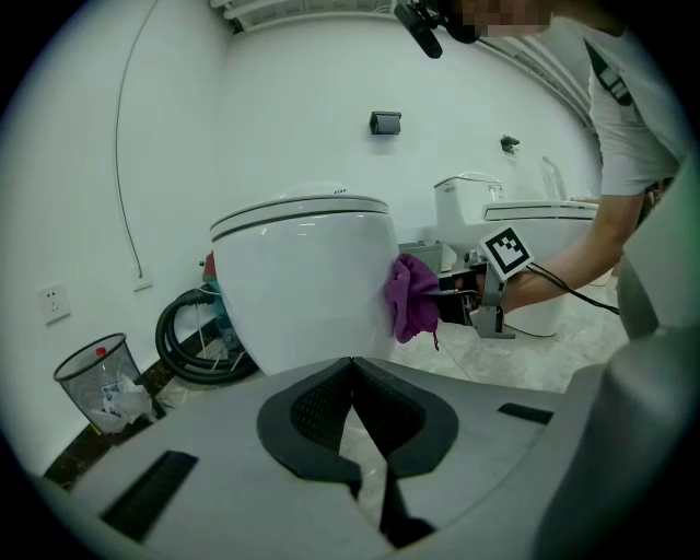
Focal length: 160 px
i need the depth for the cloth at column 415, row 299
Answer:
~10.1 inches
